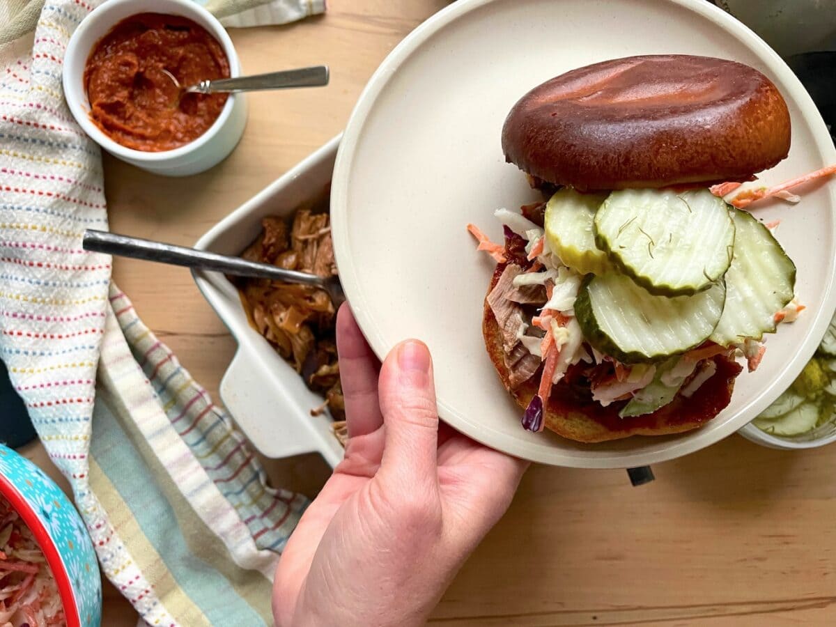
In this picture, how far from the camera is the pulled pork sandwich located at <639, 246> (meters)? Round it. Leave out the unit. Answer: 0.39
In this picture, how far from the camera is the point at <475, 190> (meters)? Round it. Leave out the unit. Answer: 0.47
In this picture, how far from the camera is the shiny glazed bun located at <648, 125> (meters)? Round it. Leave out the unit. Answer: 0.40
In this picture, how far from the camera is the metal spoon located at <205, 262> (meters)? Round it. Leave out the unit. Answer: 0.48
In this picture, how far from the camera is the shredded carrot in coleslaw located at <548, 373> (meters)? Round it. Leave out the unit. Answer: 0.41
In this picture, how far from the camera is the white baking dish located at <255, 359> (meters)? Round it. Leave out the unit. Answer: 0.49
